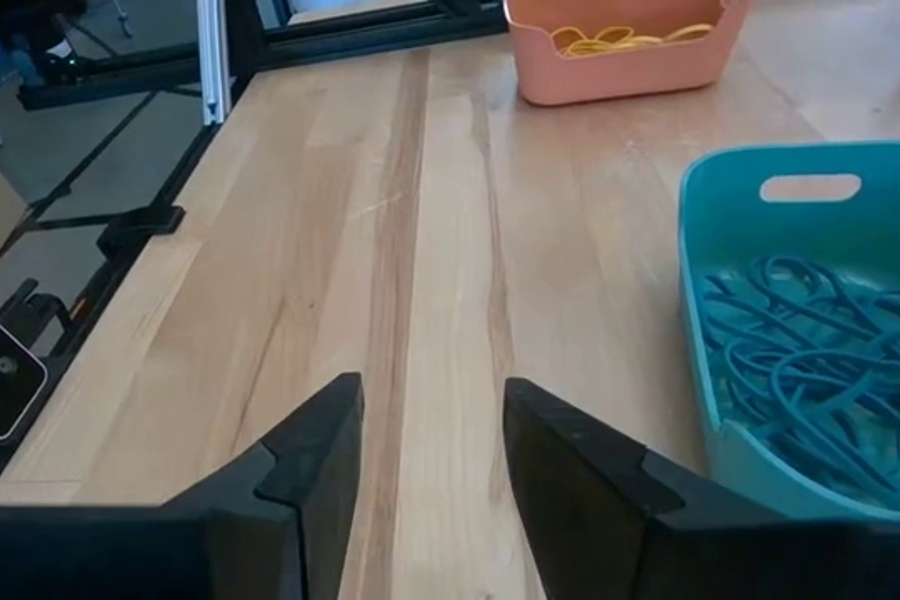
[request] how far in front of the tool tip is the teal basket located at (852, 234), along the approach
[reply] 11.4 centimetres.
[request] side-to-side offset of the teal basket located at (852, 234) from fingertips
[reply] 17.6 centimetres to the right.
